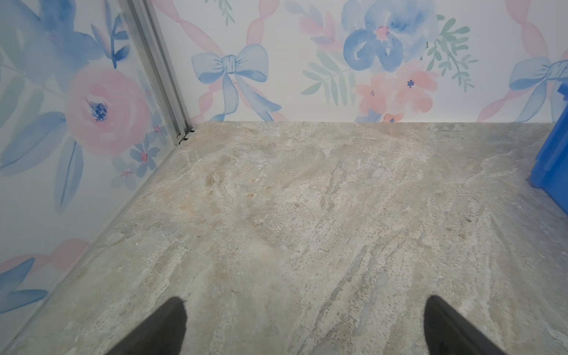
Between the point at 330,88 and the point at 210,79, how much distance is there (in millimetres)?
231

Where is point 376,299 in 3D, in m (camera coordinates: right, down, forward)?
(0.083, 0.101, 0.217)

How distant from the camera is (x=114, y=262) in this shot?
11.02 inches

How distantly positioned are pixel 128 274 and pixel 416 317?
27.5cm

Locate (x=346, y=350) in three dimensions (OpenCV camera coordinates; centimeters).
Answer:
(5.0, 12.4, 19.2)

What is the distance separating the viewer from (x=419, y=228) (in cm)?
26.5

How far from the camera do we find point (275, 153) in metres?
0.403

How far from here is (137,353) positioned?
0.239ft

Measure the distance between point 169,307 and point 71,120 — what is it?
343 mm

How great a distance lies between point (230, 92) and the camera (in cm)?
48.7

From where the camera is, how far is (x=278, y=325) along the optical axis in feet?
0.697

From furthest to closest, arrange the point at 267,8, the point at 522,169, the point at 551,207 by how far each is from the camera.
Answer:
the point at 267,8
the point at 522,169
the point at 551,207

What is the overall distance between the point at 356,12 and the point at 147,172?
1.427ft

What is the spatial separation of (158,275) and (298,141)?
0.266 meters

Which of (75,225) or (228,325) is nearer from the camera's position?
(228,325)

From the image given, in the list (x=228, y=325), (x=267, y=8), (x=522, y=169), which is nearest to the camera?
(x=228, y=325)

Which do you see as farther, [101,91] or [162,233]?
[101,91]

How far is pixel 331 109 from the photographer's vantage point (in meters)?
0.477

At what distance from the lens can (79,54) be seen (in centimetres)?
33.4

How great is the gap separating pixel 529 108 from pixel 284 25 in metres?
0.475

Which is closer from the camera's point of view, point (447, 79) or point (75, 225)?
point (75, 225)

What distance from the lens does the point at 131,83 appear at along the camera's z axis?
0.413 m

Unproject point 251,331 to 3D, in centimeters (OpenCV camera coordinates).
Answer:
(-2.5, 11.8, 21.1)
